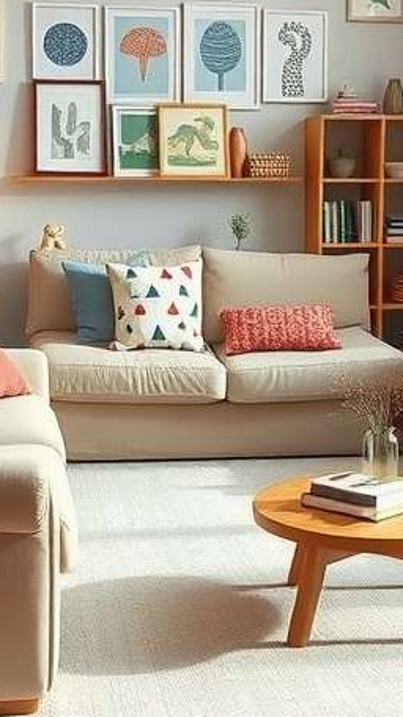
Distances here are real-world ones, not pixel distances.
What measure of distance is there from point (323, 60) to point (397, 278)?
116 centimetres

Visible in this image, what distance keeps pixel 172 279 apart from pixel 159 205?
2.85 feet

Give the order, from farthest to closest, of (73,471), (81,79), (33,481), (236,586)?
(81,79), (73,471), (236,586), (33,481)

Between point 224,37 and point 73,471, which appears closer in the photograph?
point 73,471

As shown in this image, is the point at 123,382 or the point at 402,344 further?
the point at 402,344

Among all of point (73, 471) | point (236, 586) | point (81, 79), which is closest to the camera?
point (236, 586)

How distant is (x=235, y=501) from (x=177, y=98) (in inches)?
97.0

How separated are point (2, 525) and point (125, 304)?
3.02 meters

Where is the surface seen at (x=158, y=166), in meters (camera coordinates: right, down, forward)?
(-0.21, -0.95, 6.90)

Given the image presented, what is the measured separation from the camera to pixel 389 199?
284 inches

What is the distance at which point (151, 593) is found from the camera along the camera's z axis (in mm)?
4204

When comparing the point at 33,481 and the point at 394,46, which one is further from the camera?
the point at 394,46

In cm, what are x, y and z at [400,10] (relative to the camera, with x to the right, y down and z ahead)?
(102, -178, 706)

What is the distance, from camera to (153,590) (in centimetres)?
424

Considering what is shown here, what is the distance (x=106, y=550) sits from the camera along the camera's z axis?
182 inches

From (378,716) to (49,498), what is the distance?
0.92 meters

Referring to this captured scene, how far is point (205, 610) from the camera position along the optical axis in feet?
13.3

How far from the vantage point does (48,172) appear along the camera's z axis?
6.86 metres

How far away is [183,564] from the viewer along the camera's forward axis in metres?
4.48

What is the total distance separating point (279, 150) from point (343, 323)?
1.04 meters

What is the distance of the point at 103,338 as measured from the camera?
6.25 m

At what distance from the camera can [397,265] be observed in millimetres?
7275

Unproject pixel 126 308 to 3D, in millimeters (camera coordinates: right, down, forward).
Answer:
(-327, -221, 6148)
